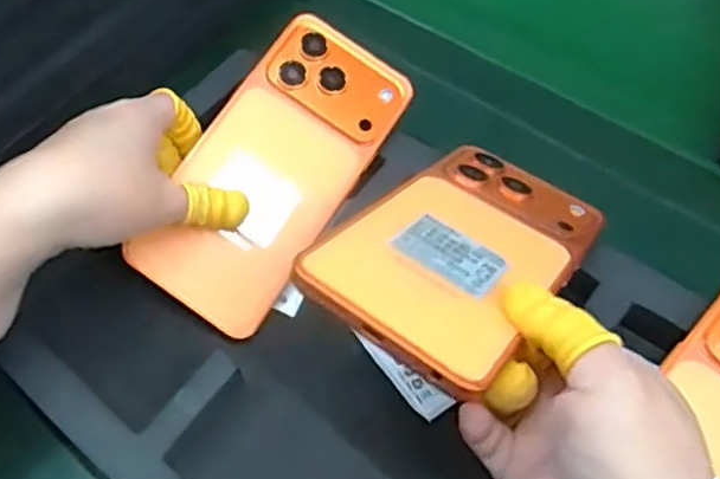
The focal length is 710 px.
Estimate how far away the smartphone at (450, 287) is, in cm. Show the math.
Opposite edges: (519, 168), (387, 352)
Physical span parallel to the image plane ≈ 9.2 cm
Span in pixels = sqrt((519 - 387)^2 + (352 - 168)^2) = 226 px
Depth = focal length * physical span / span in pixels = 710 * 9.2 / 226 = 28.9 cm
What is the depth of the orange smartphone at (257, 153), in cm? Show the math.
Opposite edges: (358, 46), (180, 304)
Physical span parallel to the image plane ≈ 15.8 cm
Span in pixels = sqrt((358 - 180)^2 + (304 - 46)^2) = 313 px
Depth = focal length * physical span / span in pixels = 710 * 15.8 / 313 = 35.8 cm
